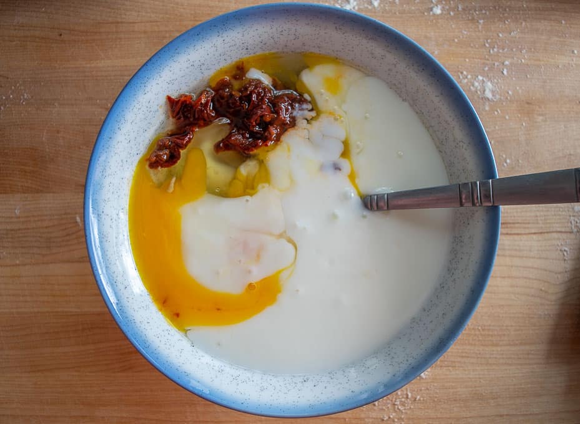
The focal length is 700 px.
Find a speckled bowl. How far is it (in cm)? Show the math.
Position in the image: (193, 75)
Edge pixels: (265, 7), (312, 415)
Apparent size = sqrt((312 - 265)**2 + (415 - 7)**2) = 411 px
True size ~ 18.0 cm
Distance from the camera = focal length * true size / apparent size = 700 * 18.0 / 411 = 30.7 cm
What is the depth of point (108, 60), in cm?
32.7
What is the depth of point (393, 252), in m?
0.318
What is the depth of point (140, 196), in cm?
32.3
